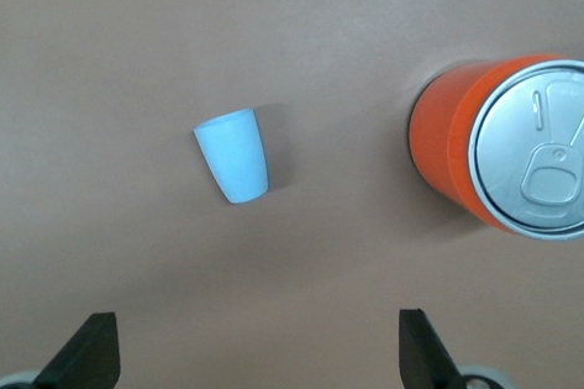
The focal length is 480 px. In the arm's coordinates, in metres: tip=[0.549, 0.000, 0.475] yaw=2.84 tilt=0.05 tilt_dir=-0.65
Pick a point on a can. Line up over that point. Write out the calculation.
Can: at (532, 141)
Where the gripper would land: (296, 153)
Gap right in the picture: about 0.226 m
Gap up in the picture: about 0.031 m
Picture right, in the arm's axes = (cos(yaw), sin(yaw)) = (cos(2.84), sin(2.84)) = (-0.955, 0.297)
Picture up, in the arm's axes = (-sin(yaw), cos(yaw)) = (-0.297, -0.955)
Move = gap right * picture right + gap up * picture up = 0.226 * (-0.955, 0.297) + 0.031 * (-0.297, -0.955) = (-0.225, 0.038) m
New position = tip + move = (0.549, 0.000) + (-0.225, 0.038) = (0.324, 0.038) m
Length of the move = sqrt((-0.225)^2 + 0.038^2) = 0.228 m
Lined up already (within 0.02 m)? 0.228 >= 0.02, so no
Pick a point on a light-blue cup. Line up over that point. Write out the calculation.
Light-blue cup: at (229, 138)
Where the gripper would land: (296, 153)
Gap right in the picture: about -0.079 m
Gap up in the picture: about 0.026 m
Picture right, in the arm's axes = (cos(yaw), sin(yaw)) = (cos(2.84), sin(2.84)) = (-0.955, 0.297)
Picture up, in the arm's axes = (-sin(yaw), cos(yaw)) = (-0.297, -0.955)
Move = gap right * picture right + gap up * picture up = -0.079 * (-0.955, 0.297) + 0.026 * (-0.297, -0.955) = (0.068, -0.048) m
New position = tip + move = (0.549, 0.000) + (0.068, -0.048) = (0.617, -0.048) m
Length of the move = sqrt(0.068^2 + (-0.048)^2) = 0.083 m
Lined up already (within 0.02 m)? 0.083 >= 0.02, so no
